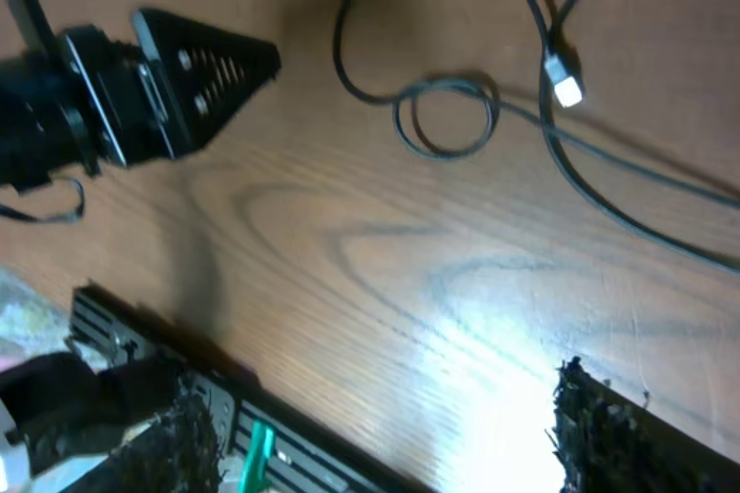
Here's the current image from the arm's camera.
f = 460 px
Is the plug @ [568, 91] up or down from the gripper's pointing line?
Up.
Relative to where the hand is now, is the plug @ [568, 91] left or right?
Right.
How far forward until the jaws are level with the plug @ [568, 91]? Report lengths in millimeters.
224 mm.
